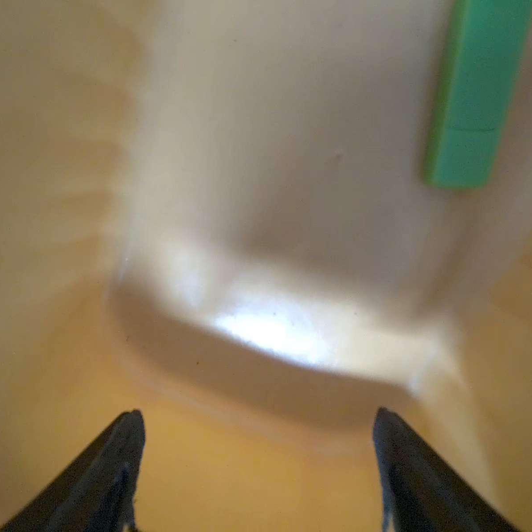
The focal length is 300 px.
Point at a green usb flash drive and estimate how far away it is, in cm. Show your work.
Location: (488, 28)
Edge pixels: (439, 82), (510, 99)
Size in pixels = √((510 − 439)² + (99 − 82)²) = 73 px
True size ≈ 2.3 cm
Distance from the camera = focal length × true size / size in pixels = 300 × 2.3 / 73 = 9.5 cm
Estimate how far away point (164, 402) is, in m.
0.14
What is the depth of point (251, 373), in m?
0.13
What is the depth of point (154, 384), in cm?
13.9
